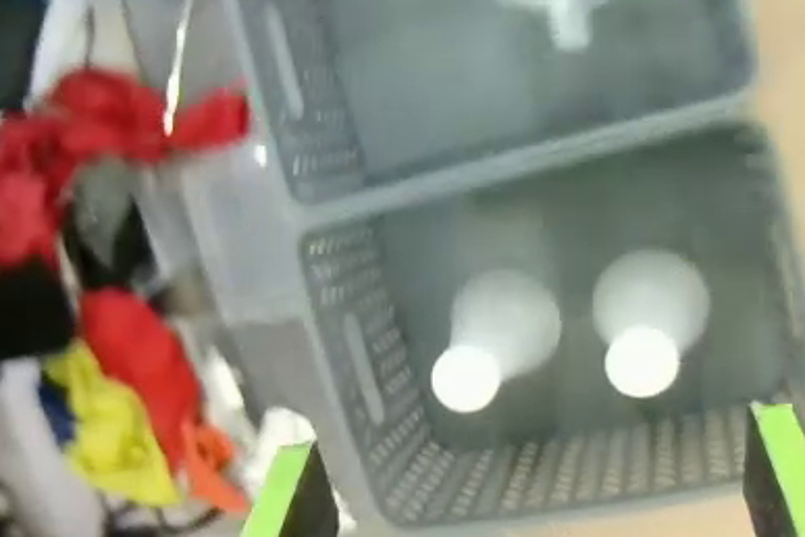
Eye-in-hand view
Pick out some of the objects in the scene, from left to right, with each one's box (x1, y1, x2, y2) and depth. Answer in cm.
blue object: [37, 373, 77, 448]; 157.6 cm
yellow cloth: [44, 339, 181, 506]; 146.9 cm
red cloth: [81, 289, 202, 470]; 150.5 cm
white bottle: [431, 271, 562, 414]; 49.6 cm
white bottle: [593, 250, 711, 398]; 46.5 cm

